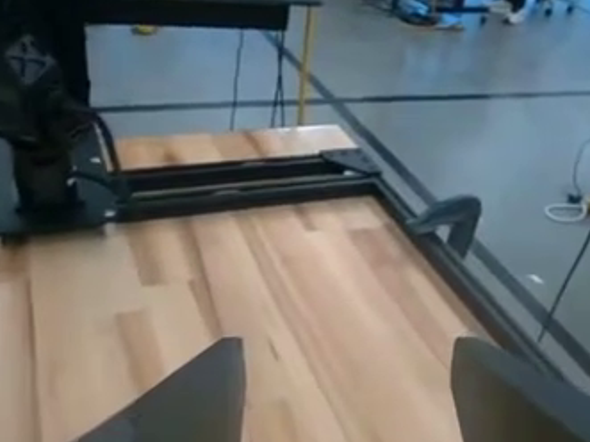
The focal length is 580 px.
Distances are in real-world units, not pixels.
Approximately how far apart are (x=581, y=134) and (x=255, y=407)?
10.449 ft

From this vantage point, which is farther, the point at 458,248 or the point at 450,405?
the point at 458,248

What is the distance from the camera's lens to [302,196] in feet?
2.21

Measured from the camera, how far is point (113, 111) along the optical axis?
8.558ft

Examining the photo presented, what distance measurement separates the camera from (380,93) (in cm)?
324.9

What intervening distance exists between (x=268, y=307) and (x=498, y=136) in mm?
2724

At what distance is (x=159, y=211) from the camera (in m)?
0.61

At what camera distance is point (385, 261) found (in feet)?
1.98

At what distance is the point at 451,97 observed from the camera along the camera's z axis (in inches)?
131.28

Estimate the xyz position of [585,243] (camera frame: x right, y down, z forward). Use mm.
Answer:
(1152, 89, 2261)

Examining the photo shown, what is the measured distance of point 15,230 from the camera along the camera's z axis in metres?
0.53

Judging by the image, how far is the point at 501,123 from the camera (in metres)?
3.11

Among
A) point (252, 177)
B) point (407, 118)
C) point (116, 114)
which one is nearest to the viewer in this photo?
point (252, 177)

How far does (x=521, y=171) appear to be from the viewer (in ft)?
8.82

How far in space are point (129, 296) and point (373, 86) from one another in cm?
297.9

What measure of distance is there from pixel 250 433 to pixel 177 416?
0.36 m

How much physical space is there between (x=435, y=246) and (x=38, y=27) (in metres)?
0.42

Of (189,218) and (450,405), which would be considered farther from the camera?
(189,218)

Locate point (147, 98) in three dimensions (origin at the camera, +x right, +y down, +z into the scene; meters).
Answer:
(-0.691, -0.569, 2.758)

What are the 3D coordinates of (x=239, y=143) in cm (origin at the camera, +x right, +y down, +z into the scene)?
(-7.1, -9.9, 75.6)

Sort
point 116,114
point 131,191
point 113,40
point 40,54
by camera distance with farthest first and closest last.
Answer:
point 113,40
point 116,114
point 131,191
point 40,54

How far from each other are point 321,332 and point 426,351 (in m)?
0.09

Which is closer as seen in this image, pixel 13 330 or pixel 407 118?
pixel 13 330
